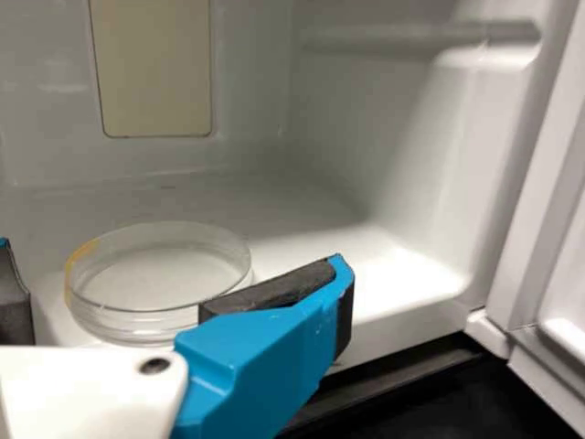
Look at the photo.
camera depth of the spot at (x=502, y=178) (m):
0.222
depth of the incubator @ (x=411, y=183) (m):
0.287
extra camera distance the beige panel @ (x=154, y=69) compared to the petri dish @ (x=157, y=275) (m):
0.150
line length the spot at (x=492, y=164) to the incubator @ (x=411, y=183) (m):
0.069
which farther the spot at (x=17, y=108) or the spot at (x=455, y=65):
spot at (x=17, y=108)
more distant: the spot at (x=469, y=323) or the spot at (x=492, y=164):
spot at (x=469, y=323)
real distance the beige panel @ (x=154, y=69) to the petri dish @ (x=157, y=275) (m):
0.238
